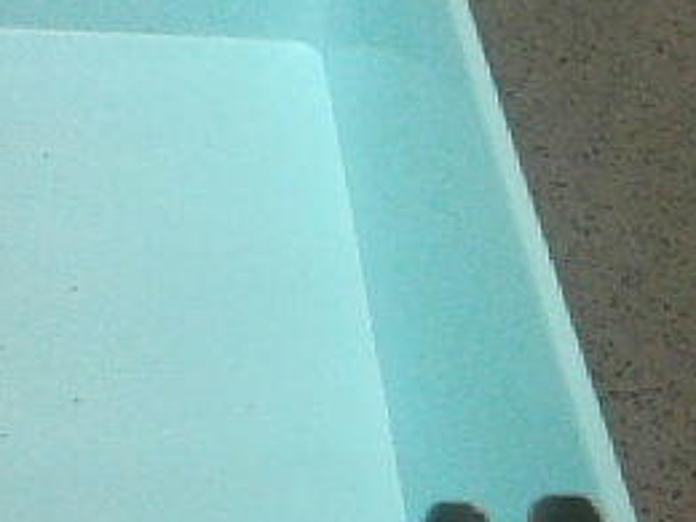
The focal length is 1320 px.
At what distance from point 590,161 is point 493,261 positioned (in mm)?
189

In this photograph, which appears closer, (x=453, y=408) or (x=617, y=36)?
(x=453, y=408)

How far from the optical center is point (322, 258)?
376 mm

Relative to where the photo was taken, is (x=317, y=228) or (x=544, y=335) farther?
(x=317, y=228)

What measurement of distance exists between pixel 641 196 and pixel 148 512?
0.194 meters

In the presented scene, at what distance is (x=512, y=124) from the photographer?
438mm

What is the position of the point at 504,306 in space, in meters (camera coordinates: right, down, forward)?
(0.029, 0.008, 0.243)

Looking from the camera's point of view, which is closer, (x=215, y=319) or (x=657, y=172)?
(x=215, y=319)

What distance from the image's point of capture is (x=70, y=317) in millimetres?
350

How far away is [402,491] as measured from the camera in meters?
0.320

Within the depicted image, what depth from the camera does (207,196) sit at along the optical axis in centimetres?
38.8

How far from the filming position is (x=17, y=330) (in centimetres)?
34.6

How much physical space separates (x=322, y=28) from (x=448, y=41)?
153mm

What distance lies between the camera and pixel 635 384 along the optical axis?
35.8cm

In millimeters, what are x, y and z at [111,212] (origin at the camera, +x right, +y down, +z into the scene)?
(-65, -13, 380)

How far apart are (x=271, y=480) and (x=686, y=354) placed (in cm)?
12.8

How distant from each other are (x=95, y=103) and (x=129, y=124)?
0.046 feet

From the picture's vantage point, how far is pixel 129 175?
39.1 centimetres

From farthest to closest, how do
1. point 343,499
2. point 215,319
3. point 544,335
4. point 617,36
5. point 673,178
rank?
1. point 617,36
2. point 673,178
3. point 215,319
4. point 343,499
5. point 544,335

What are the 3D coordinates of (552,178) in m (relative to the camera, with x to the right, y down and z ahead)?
(0.066, -0.027, 0.421)

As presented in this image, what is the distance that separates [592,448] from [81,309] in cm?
18.5

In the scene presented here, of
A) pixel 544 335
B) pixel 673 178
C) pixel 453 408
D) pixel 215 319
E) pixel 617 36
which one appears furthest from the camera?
pixel 617 36

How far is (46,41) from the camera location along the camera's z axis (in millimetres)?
430
